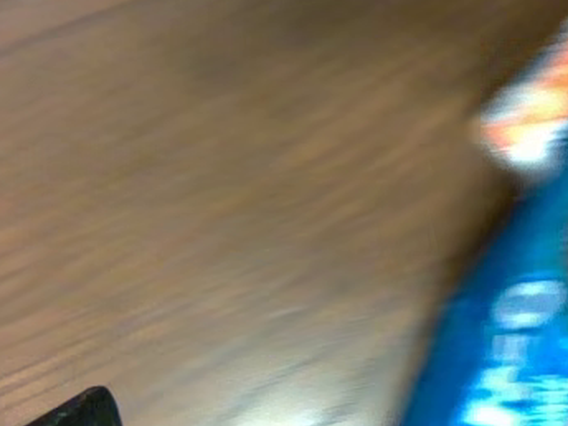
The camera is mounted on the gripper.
What's the distance from my viewpoint to the surface at (x=522, y=40), in cm?
approx. 18.1 cm
What's the straight distance from the surface at (x=532, y=50) over to the surface at (x=522, y=40), in cm?
approx. 0.5 cm
How long would a straight line from the surface at (x=278, y=319) to the surface at (x=68, y=329) be, in cm?
approx. 8.0 cm
Looking at this photo, what's the depth of the surface at (x=68, y=329), in cm?
approx. 21.6 cm
How far is the surface at (x=164, y=195) from me, looking through this camera, in cm?
approx. 20.6 cm
Estimate the distance between the camera and the surface at (x=474, y=89). (in cm)
approx. 18.5 cm
